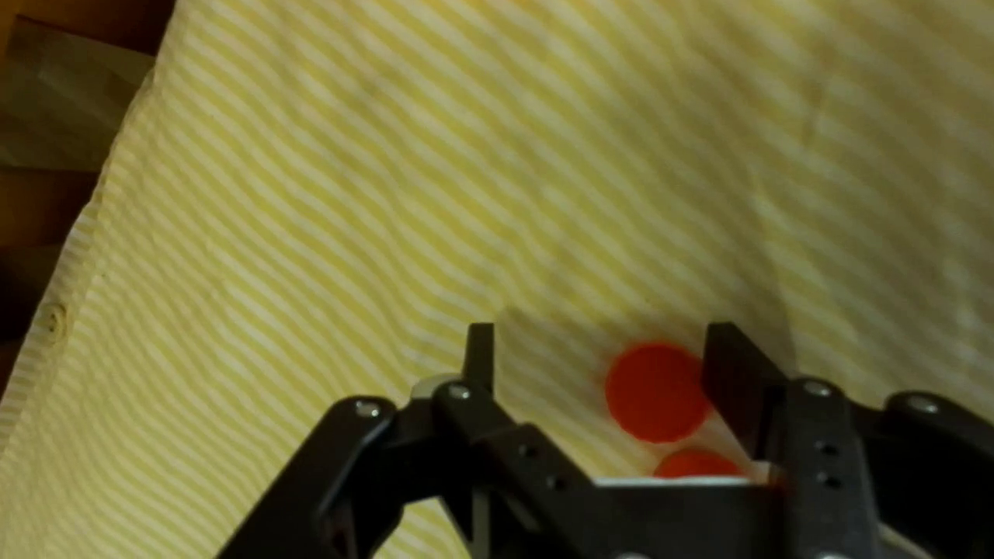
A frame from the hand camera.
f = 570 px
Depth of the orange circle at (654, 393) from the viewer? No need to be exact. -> Close to 0.17 meters.
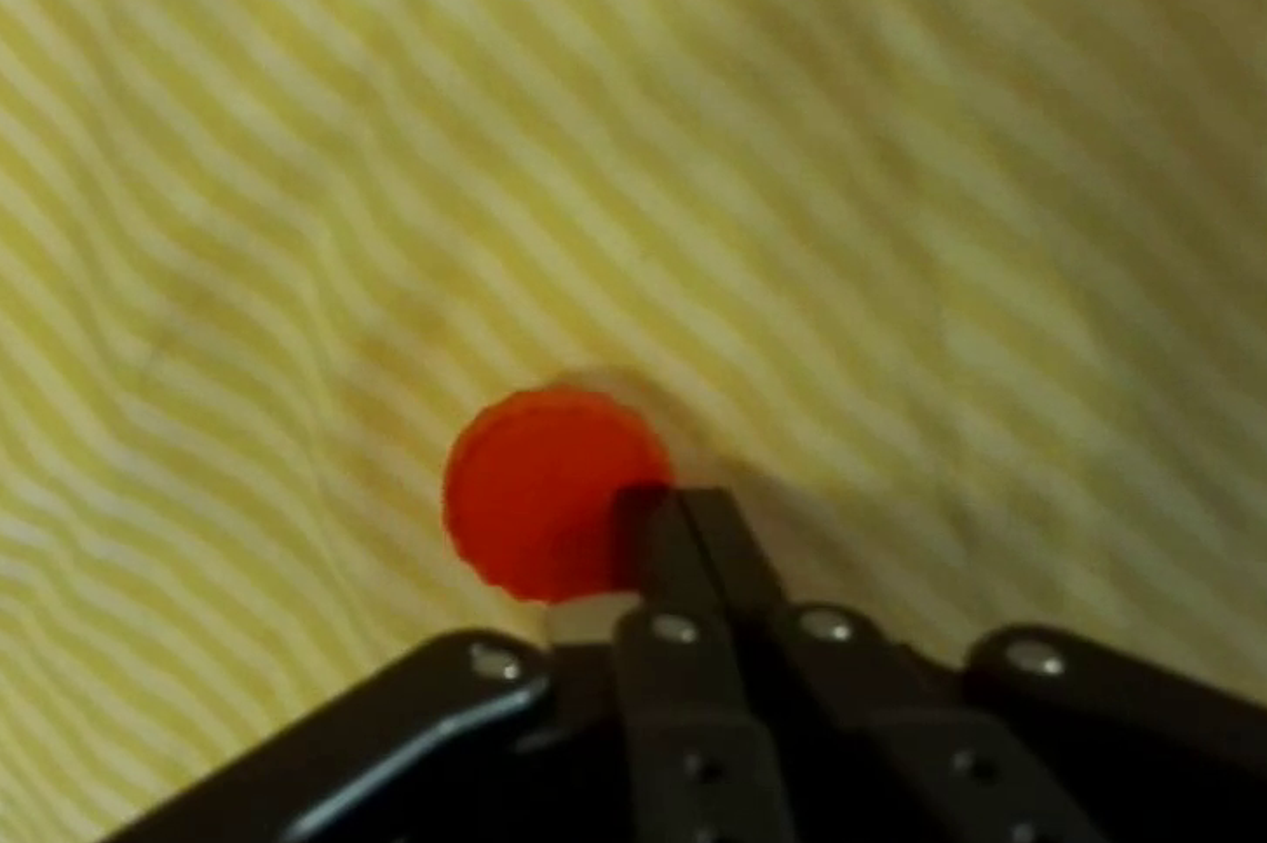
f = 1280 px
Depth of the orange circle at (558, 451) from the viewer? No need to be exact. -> Close to 0.17 meters.
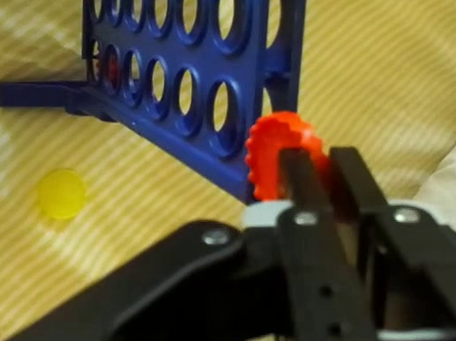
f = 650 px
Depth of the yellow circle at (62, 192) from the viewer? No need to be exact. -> Close to 0.41 meters.
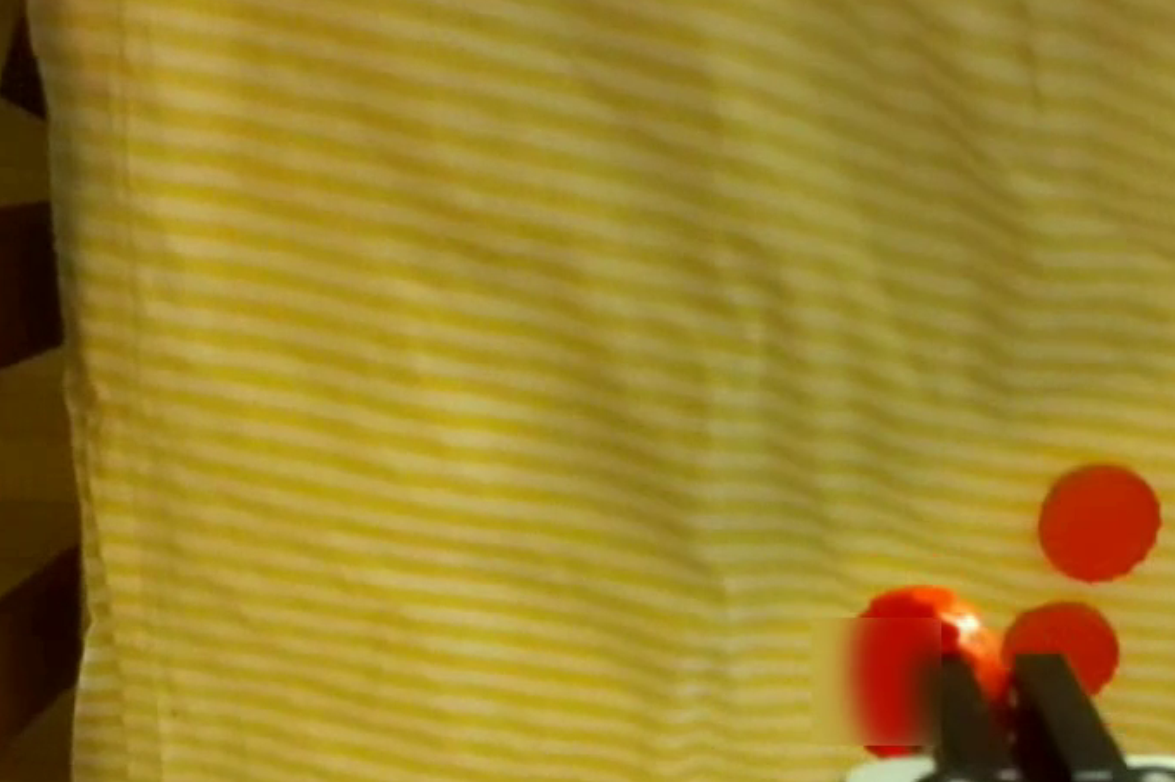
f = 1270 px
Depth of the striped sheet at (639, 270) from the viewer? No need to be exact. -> Close to 0.30 meters.
